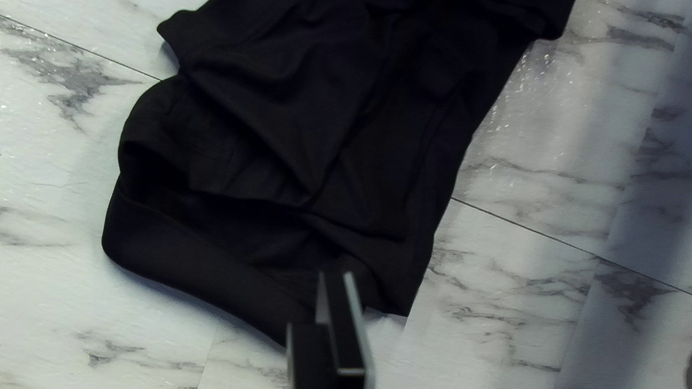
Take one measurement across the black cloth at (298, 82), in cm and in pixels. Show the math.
True span: about 24.3 cm
Edges: (167, 20), (460, 160)
Span in pixels = sqrt((460 - 167)^2 + (160 - 20)^2) = 325 px
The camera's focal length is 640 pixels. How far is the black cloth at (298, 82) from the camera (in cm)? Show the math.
Depth = focal length * true span / span in pixels = 640 * 24.3 / 325 = 47.9 cm
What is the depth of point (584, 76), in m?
0.543
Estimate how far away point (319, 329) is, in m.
0.125
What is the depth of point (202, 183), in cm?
44.6
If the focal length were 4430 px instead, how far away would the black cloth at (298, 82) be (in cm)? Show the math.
Depth = focal length * true span / span in pixels = 4430 * 24.3 / 325 = 331.2 cm
